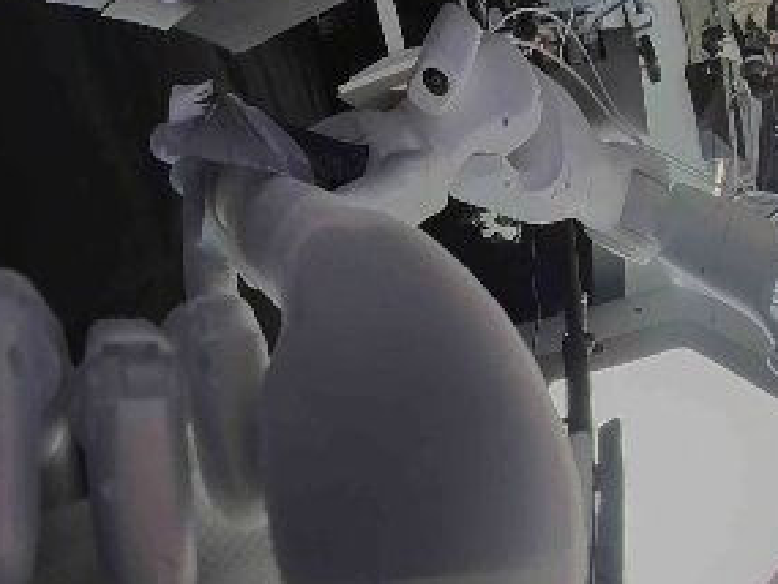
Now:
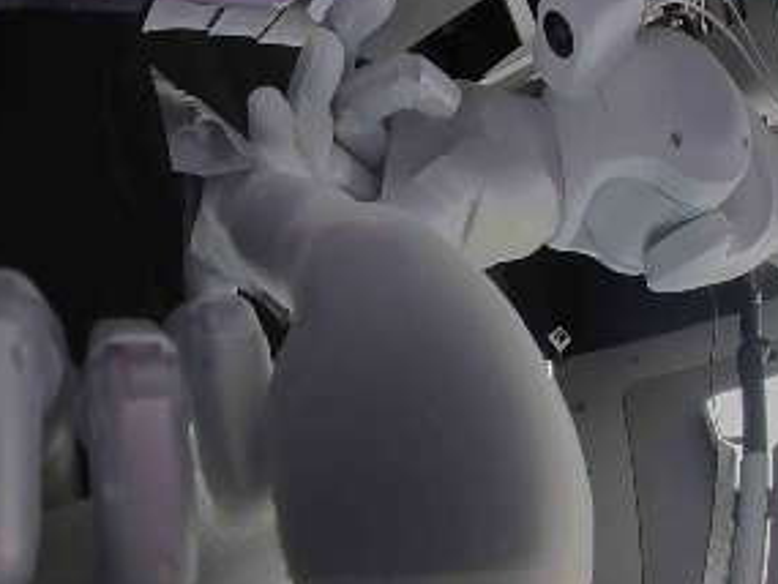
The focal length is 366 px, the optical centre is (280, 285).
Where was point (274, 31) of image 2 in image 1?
[118, 6]
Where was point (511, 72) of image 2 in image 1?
[376, 79]
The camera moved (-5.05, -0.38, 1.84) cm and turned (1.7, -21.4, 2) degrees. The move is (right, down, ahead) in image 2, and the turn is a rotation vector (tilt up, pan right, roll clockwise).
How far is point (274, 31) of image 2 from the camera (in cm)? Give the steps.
Same point in image 1: (118, 6)
Lens distortion: too large to triangulate
Estimated depth ≈ 41.7 cm
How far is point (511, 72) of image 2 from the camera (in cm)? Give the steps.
Same point in image 1: (376, 79)
Lens distortion: too large to triangulate
Estimated depth ≈ 131.5 cm
